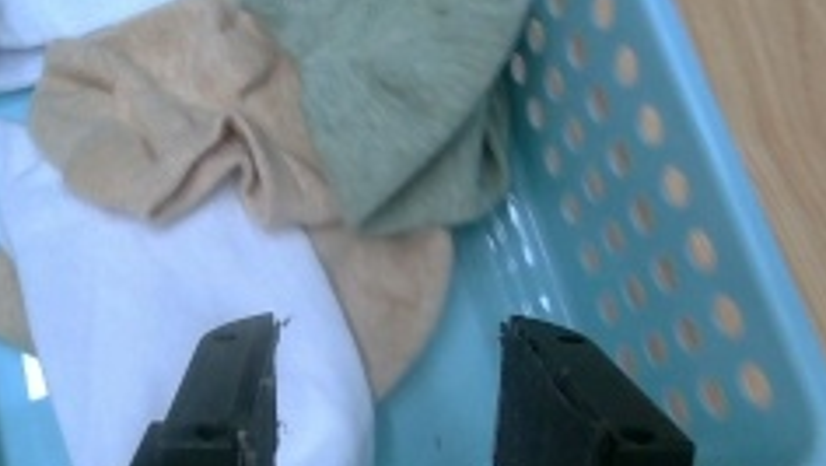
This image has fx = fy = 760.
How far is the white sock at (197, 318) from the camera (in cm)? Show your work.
True size ≈ 7.8 cm
Opposite edges: (47, 377), (318, 272)
Size in pixels = √((318 - 47)² + (377 - 272)²) = 291 px
Distance from the camera = focal length × true size / size in pixels = 760 × 7.8 / 291 = 20.4 cm
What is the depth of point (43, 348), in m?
0.200
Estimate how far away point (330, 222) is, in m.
0.216
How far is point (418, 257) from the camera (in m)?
0.217
